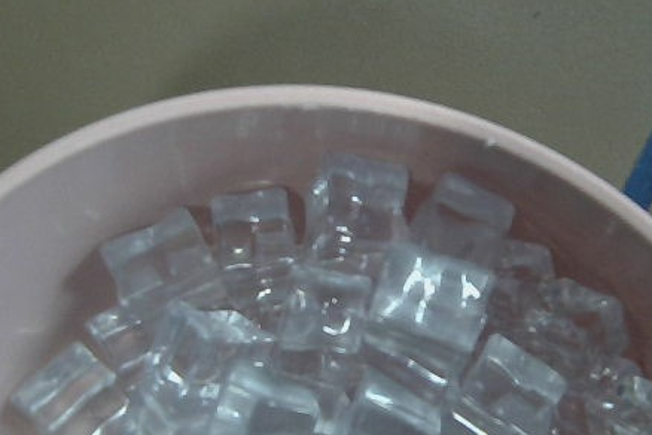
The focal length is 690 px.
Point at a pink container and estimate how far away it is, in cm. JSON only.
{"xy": [11, 277], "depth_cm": 15.4}
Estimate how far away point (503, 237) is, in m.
0.16
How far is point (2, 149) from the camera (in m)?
0.23
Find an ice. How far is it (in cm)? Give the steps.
Location: (463, 219)
Endpoints: (423, 202), (500, 240)
Apparent size = √((500 − 423)² + (240 − 202)²) = 86 px
True size ≈ 2.1 cm
Depth = focal length × true size / apparent size = 690 × 2.1 / 86 = 16.8 cm
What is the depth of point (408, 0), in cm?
21.2
